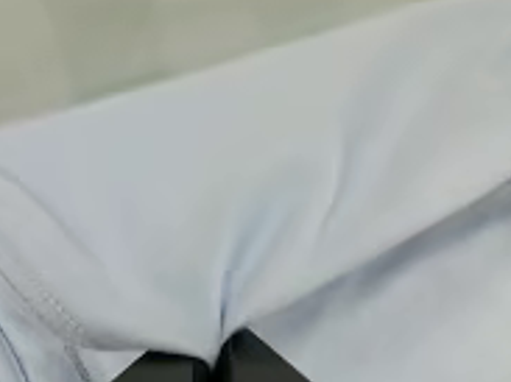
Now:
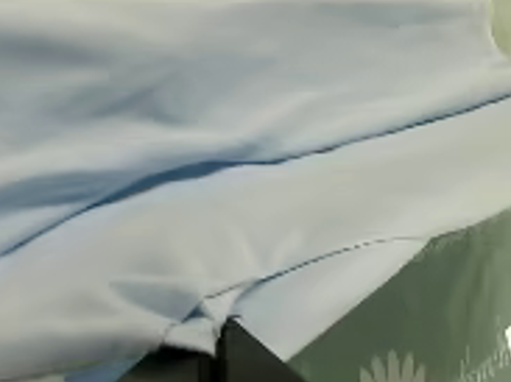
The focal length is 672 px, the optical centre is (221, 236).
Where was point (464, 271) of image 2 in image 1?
out of view
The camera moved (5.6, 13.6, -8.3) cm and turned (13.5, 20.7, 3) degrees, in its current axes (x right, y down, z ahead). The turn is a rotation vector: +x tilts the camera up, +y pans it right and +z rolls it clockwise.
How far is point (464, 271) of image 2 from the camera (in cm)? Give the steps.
Same point in image 1: out of view, so can't triangulate
Estimated depth ≈ 60.5 cm
